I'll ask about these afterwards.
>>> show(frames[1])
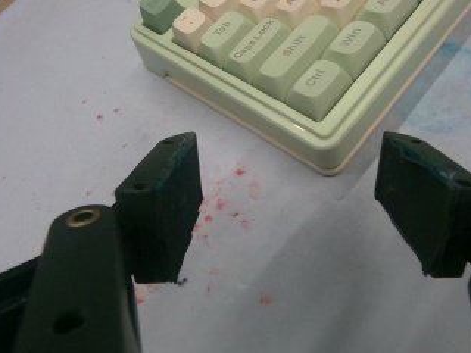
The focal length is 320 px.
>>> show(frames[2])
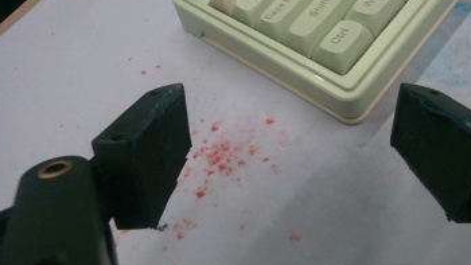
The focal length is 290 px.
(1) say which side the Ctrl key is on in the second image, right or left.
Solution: right
